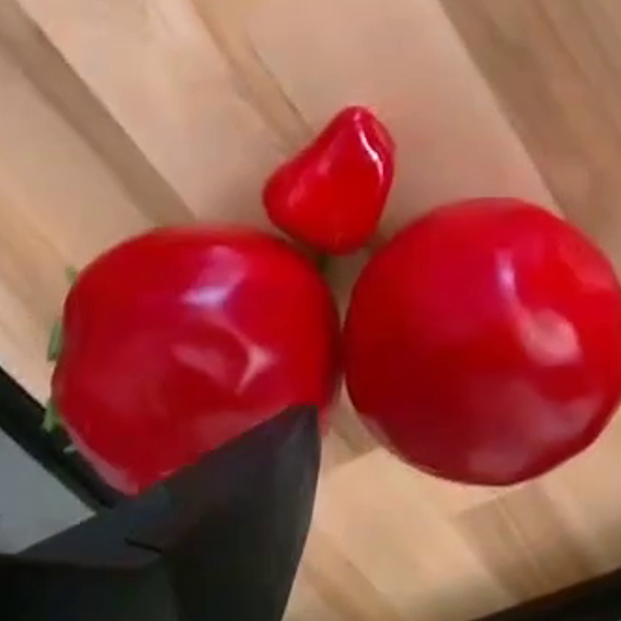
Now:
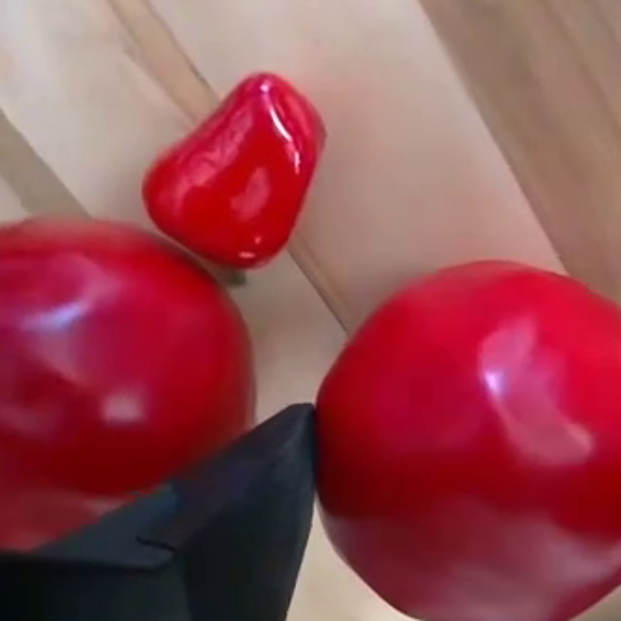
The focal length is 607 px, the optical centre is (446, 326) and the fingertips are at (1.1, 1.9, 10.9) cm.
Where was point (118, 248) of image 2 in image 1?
[252, 242]
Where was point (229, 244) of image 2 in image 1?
[329, 237]
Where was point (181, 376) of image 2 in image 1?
[299, 333]
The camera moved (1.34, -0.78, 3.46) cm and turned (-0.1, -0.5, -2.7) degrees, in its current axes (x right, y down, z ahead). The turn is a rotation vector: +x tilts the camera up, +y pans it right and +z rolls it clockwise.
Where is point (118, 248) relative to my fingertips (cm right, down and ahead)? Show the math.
Same point in image 1: (252, 242)
Lens distortion: small
With the camera's turn undone = (252, 242) rotated by (0.1, 0.5, 2.7) degrees = (262, 232)
Shift in x = 262 - 118 = 144 px
Pixels from centre = 262 - 446 = -184 px
Depth = (focal length × move right - pixels from centre × move ahead) / shift = (607 × 1.34 - (-184) × 3.46) / 144 = (813.38 - (-636.64)) / 144 = 1450.02 / 144 = 10.1 cm
Right of the camera = (x - centre x) × depth / focal length = (118 - 446) × 10.1 / 607 = -5.5 cm
Down from the camera = (y - centre y) × depth / focal length = (248 - 326) × 10.1 / 607 = -1.3 cm
Offset = (right, down, depth) - fingertips = (-5.5, -1.3, 10.1) - (1.1, 1.9, 10.9) = (-6.6, -3.2, -0.8) cm
Is that point where the fingertips would close? no
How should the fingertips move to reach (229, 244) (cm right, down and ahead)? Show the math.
Same point in image 1: (329, 237)
Lens distortion: small
With the camera's turn undone = (329, 237) rotated by (0.1, 0.5, 2.7) degrees = (339, 231)
Shift in x = 339 - 229 = 110 px
Pixels from centre = 339 - 446 = -107 px
Depth = (focal length × move right - pixels from centre × move ahead) / shift = (607 × 1.34 - (-107) × 3.46) / 110 = (813.38 - (-370.22)) / 110 = 1183.6 / 110 = 10.8 cm
Right of the camera = (x - centre x) × depth / focal length = (229 - 446) × 10.8 / 607 = -3.9 cm
Down from the camera = (y - centre y) × depth / focal length = (244 - 326) × 10.8 / 607 = -1.5 cm
Offset = (right, down, depth) - fingertips = (-3.9, -1.5, 10.8) - (1.1, 1.9, 10.9) = (-5.0, -3.4, -0.1) cm
Is that point where the fingertips would close? no
